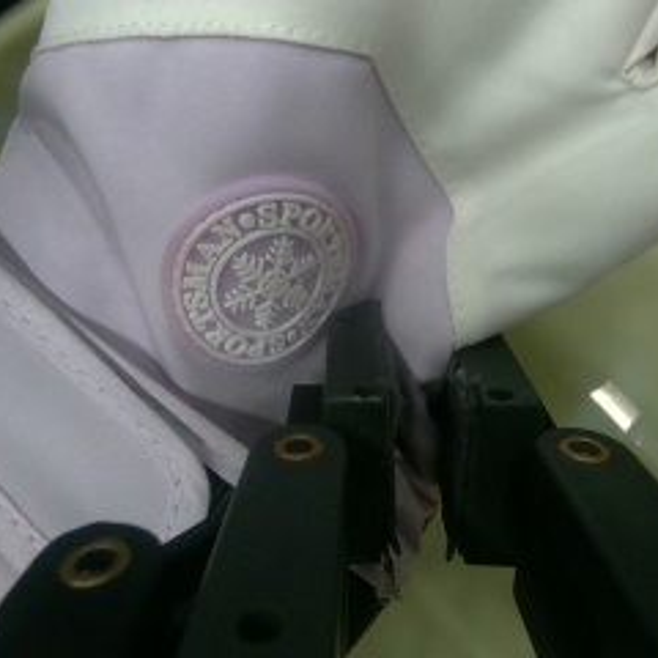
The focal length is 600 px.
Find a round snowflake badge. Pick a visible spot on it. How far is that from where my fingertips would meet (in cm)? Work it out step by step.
Where the fingertips would meet: at (394, 363), depth ≈ 11.2 cm
Round snowflake badge: at (267, 275), depth ≈ 8.3 cm
Forward = object depth - fingertip depth = 8.3 - 11.2 = -2.9 cm
Right of the fingertips ≈ -2.0 cm
Down from the fingertips ≈ -1.4 cm
Total distance = sqrt(forward^2 + right^2 + down^2) = sqrt((-2.9)^2 + (-2.0)^2 + (-1.4)^2) = 3.8 cm
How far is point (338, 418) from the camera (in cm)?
7.5
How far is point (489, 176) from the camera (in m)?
0.086
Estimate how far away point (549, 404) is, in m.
0.164
